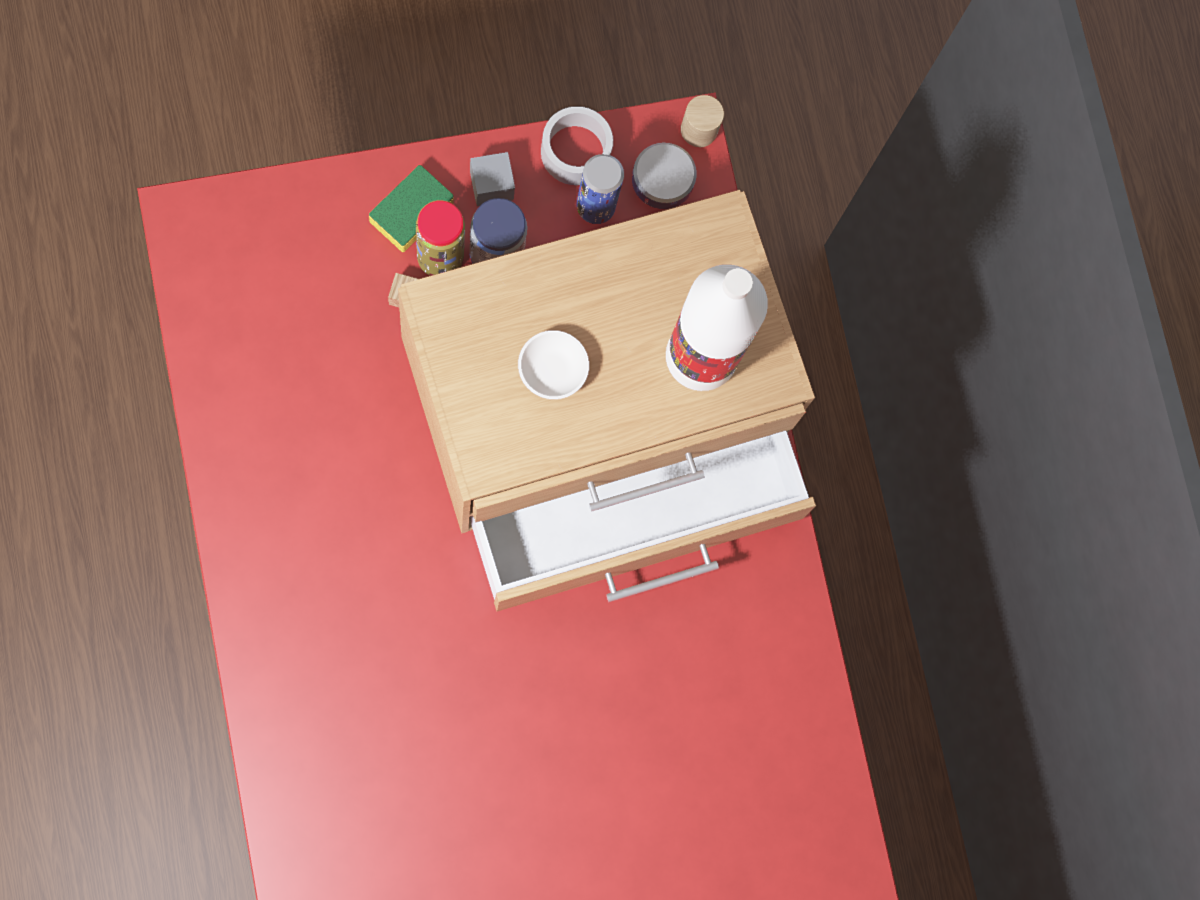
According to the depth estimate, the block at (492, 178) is 9 ft from the camera.
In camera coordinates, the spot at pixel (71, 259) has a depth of 12 ft.
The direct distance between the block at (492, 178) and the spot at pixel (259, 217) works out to 1 ft.
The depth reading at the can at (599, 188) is 9 ft.
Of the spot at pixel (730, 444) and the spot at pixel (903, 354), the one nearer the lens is the spot at pixel (730, 444).
